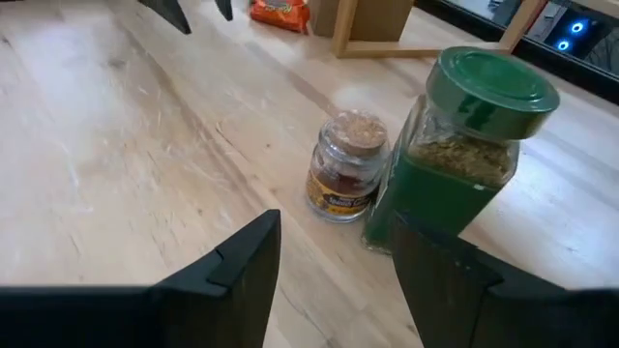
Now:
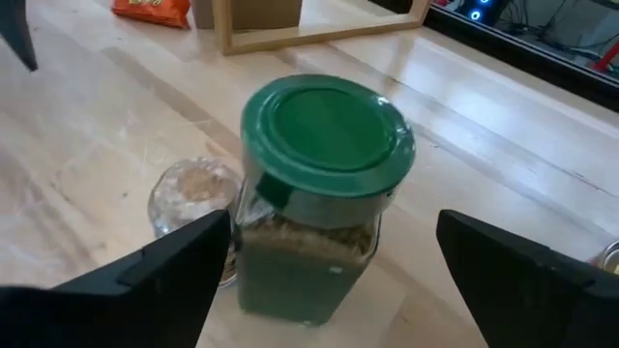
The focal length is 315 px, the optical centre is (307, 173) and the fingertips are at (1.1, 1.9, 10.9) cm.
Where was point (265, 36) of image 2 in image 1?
[373, 46]
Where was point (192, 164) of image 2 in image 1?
[354, 114]
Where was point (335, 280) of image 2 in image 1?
[475, 197]
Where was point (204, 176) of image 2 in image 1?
[364, 122]
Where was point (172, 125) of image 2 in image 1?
[299, 102]
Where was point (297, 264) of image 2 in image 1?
[449, 180]
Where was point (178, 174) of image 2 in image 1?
[342, 120]
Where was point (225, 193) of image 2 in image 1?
[380, 135]
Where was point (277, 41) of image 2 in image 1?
[383, 51]
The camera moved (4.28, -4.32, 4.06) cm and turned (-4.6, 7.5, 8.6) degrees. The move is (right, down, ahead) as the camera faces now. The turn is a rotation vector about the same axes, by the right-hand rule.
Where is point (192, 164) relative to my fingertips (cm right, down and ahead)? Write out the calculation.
Match in image 1: (354, 114)
Lens distortion: small
Without the rotation = (354, 114) rotated by (4.6, -7.5, -8.6) degrees = (302, 85)
Shift in x = 302 − 192 = 110 px
Pixels from centre = 302 − 307 = -5 px
Depth = (focal length × move right − pixels from centre × move ahead) ÷ shift = (315 × 4.28 − (-5) × 4.06) ÷ 110 = (1348.2 − (-20.3)) ÷ 110 = 1368.5 ÷ 110 = 12.4 cm
Right of the camera = (x − centre x) × depth ÷ focal length = (192 − 307) × 12.4 ÷ 315 = -4.5 cm
Down from the camera = (y − centre y) × depth ÷ focal length = (164 − 173) × 12.4 ÷ 315 = -0.4 cm
Offset = (right, down, depth) − fingertips = (-4.5, -0.4, 12.4) − (1.1, 1.9, 10.9) = (-5.6, -2.3, 1.5) cm
Between the fingers? no
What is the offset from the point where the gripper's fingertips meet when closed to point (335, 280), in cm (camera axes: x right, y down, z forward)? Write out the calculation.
Match in image 1: (475, 197)
Lens distortion: small
Without the rotation = (475, 197) rotated by (4.6, -7.5, -8.6) degrees = (425, 150)
Shift in y = 150 − 280 = -130 px
Pixels from centre = 150 − 173 = -23 px
Depth = (focal length × move down − pixels from centre × move ahead) ÷ shift = (315 × (-4.32) − (-23) × 4.06) ÷ (-130) = (-1360.8 − (-93.38)) ÷ (-130) = -1267.42 ÷ (-130) = 9.7 cm
Right of the camera = (x − centre x) × depth ÷ focal length = (335 − 307) × 9.7 ÷ 315 = 0.9 cm
Down from the camera = (y − centre y) × depth ÷ focal length = (280 − 173) × 9.7 ÷ 315 = 3.3 cm
Offset = (right, down, depth) − fingertips = (0.9, 3.3, 9.7) − (1.1, 1.9, 10.9) = (-0.2, 1.4, -1.2) cm
Between the fingers? yes
